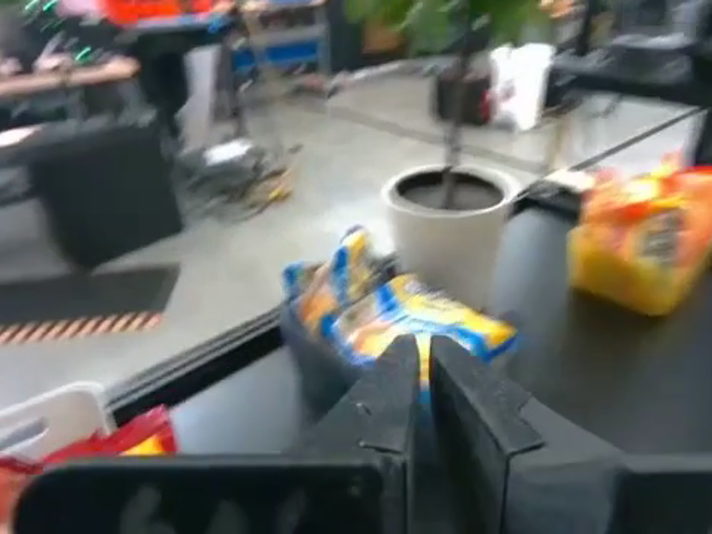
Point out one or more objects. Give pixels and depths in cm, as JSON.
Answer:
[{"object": "dark bin", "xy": [337, 350], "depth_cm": 39.5}]

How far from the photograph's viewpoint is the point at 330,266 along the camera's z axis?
1.448 feet

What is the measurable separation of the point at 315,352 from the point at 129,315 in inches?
72.42

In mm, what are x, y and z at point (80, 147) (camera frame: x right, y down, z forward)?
(-1221, -530, 2188)

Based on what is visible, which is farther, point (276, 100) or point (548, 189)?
point (276, 100)

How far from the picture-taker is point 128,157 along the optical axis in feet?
7.667

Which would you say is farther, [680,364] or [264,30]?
[264,30]

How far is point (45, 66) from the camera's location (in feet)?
7.692

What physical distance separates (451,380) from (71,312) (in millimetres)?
2311

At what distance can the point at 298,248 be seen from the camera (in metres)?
2.427

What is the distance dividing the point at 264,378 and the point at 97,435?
6.14 inches

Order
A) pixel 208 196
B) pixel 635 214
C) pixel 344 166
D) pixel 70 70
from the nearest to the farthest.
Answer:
pixel 635 214 → pixel 70 70 → pixel 208 196 → pixel 344 166

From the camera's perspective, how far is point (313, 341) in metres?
0.401

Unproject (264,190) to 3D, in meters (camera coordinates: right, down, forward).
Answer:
(-0.577, -0.486, 3.101)

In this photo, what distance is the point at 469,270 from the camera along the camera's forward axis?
485 mm

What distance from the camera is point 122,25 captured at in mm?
2631

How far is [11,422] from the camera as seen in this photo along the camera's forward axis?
348 millimetres

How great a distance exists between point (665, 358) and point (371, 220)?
7.332 ft
